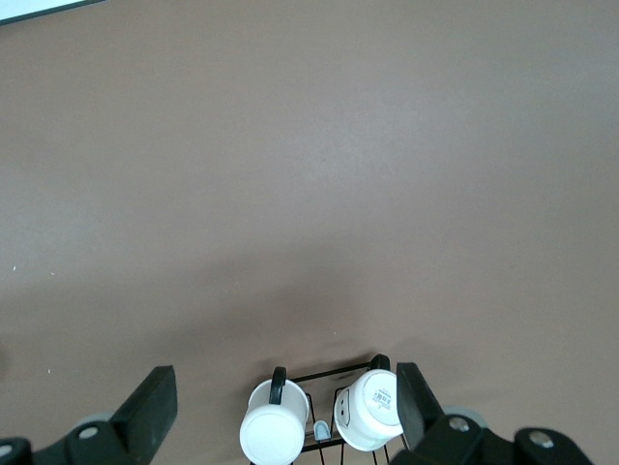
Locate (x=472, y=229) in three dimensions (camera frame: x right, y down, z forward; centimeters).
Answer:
(26.3, -0.8, 61.1)

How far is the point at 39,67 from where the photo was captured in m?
0.585

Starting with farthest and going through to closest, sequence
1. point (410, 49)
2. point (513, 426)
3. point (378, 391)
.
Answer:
point (513, 426) → point (410, 49) → point (378, 391)

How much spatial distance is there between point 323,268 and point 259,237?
117 mm

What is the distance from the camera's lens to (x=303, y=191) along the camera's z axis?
60.6cm

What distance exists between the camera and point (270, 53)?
0.582 m

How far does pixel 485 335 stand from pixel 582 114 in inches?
15.32

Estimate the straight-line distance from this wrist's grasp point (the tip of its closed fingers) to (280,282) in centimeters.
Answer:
46.1

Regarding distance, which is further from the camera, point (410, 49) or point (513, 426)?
point (513, 426)

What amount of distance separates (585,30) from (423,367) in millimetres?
594

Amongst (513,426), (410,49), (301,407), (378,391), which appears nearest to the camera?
(378,391)

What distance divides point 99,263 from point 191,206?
0.183 meters

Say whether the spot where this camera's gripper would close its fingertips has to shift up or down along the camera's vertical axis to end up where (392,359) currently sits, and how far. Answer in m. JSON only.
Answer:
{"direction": "down", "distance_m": 0.155}

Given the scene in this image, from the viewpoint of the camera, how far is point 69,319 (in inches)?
24.81

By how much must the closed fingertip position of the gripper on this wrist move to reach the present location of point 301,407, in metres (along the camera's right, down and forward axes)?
(-0.005, 0.193, 0.381)

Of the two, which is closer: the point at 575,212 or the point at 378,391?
the point at 378,391

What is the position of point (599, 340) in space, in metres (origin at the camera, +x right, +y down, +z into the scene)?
(0.489, 0.181, 0.631)

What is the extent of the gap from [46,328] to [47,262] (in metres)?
0.116

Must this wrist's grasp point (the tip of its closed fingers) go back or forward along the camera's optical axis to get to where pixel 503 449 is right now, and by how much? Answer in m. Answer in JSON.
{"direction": "back", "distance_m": 0.065}

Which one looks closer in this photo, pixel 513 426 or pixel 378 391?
pixel 378 391

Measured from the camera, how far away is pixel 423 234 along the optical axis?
61.3 centimetres

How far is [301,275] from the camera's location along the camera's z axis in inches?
24.47

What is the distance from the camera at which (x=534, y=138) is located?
0.594 m

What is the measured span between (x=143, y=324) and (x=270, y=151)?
1.181 feet

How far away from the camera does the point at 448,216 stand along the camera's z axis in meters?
0.609

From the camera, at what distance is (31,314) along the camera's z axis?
62.9 cm

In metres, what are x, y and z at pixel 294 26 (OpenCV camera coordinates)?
(-0.027, -0.321, 0.577)
